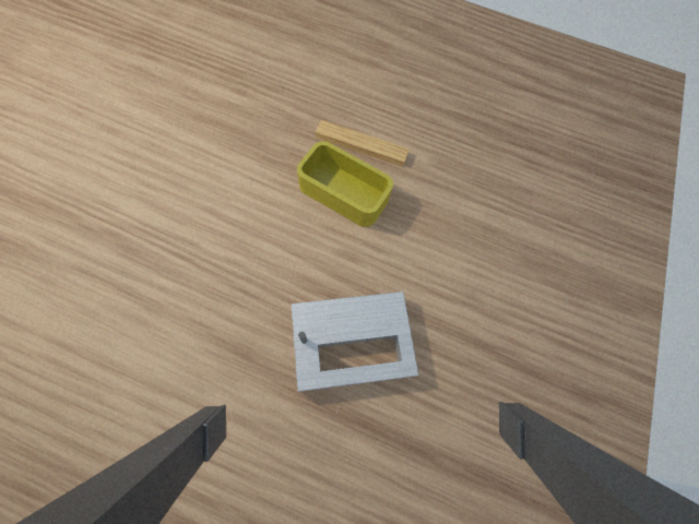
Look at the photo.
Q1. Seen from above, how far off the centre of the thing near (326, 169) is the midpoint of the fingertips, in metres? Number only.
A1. 0.195

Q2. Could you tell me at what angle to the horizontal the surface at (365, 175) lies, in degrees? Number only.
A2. 89

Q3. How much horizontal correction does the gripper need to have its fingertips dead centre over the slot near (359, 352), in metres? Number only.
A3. 0.041

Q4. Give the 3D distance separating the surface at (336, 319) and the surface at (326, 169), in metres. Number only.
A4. 0.152

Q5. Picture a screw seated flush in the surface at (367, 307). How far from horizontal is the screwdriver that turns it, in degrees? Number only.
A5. 90

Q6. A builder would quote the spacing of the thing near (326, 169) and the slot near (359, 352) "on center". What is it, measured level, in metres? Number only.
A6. 0.156

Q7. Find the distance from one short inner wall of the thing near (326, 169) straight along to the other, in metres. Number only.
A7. 0.076

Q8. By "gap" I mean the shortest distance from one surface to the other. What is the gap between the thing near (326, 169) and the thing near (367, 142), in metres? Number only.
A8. 0.022

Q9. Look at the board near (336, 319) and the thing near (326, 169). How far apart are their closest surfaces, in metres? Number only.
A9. 0.070

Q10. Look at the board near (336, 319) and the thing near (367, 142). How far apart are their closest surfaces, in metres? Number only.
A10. 0.137

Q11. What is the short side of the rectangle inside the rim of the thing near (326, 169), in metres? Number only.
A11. 0.037

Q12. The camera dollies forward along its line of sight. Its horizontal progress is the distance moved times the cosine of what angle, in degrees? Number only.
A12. 69

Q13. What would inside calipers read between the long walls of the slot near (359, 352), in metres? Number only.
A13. 0.021

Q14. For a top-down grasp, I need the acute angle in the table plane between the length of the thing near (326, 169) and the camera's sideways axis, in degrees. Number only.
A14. 32

